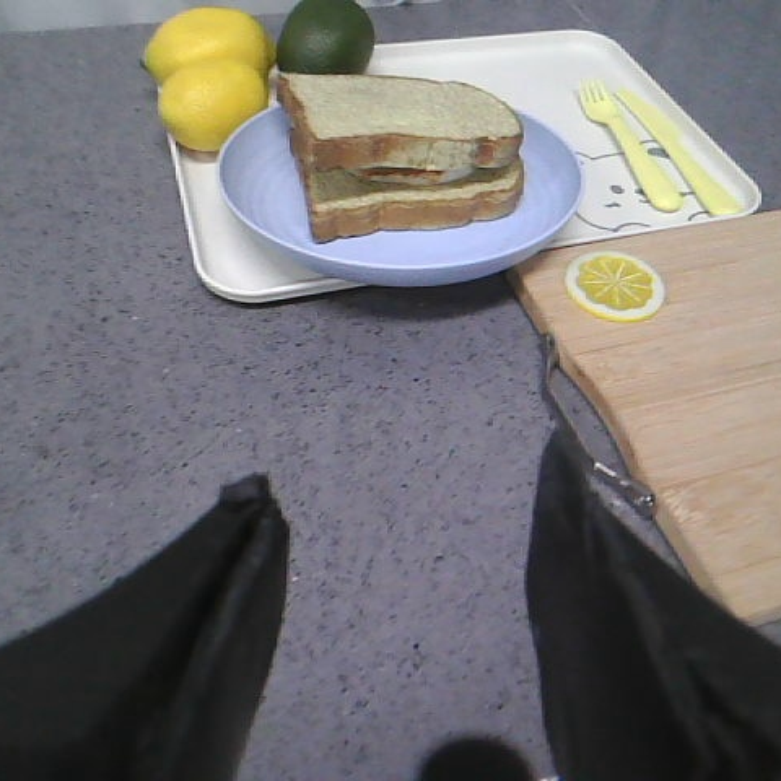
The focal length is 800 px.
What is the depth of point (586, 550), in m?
0.104
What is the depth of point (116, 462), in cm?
37.9
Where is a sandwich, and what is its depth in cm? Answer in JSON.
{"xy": [402, 150], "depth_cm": 44.8}
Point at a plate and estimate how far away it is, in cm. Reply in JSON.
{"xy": [269, 196], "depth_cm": 50.8}
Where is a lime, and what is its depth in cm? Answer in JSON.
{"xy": [326, 33], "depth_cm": 56.3}
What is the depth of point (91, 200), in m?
0.511
